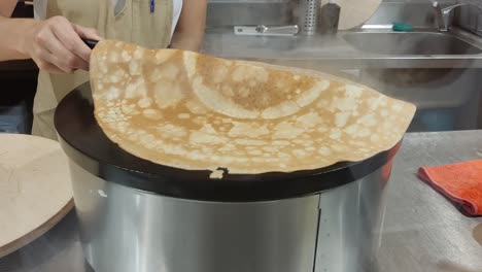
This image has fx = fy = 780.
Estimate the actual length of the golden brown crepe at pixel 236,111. 39.1 centimeters
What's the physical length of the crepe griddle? 35.0 centimeters
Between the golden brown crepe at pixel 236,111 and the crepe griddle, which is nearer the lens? the crepe griddle
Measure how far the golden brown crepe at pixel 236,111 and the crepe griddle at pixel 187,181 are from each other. 20.2 centimeters
